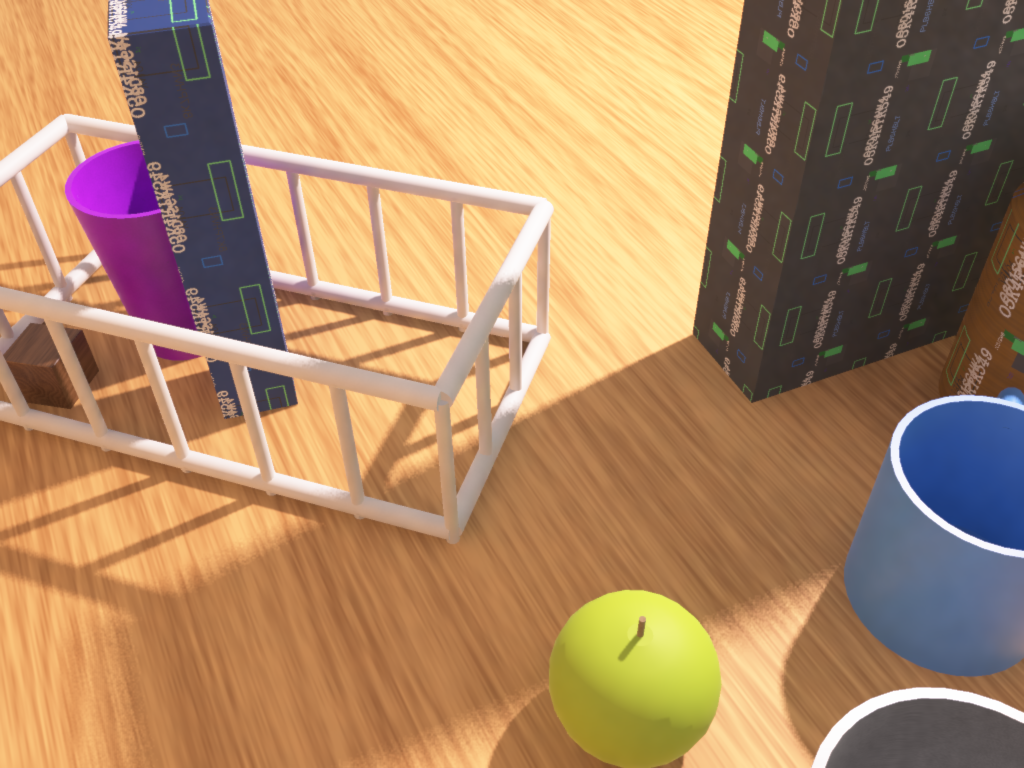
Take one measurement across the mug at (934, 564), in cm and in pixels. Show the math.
Actual size ≈ 11.1 cm
Opposite edges: (934, 400), (934, 670)
Apparent size = 670 − 400 = 270 px
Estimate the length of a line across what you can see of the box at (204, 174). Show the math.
Actual size ≈ 3.9 cm
Opposite edges: (153, 186), (245, 165)
Apparent size = √((245 − 153)² + (186 − 165)²) = 94 px
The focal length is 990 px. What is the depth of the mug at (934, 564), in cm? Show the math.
Depth = focal length × actual size / apparent size = 990 × 11.1 / 270 = 40.7 cm
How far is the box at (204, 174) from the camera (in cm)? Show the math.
Depth = focal length × actual size / apparent size = 990 × 3.9 / 94 = 41.1 cm
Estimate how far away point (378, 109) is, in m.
0.747
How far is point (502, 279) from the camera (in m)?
0.443
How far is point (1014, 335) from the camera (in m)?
0.449
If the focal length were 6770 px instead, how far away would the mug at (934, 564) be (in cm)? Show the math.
Depth = focal length × actual size / apparent size = 6770 × 11.1 / 270 = 278.3 cm
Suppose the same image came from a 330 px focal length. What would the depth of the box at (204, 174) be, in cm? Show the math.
Depth = focal length × actual size / apparent size = 330 × 3.9 / 94 = 13.7 cm
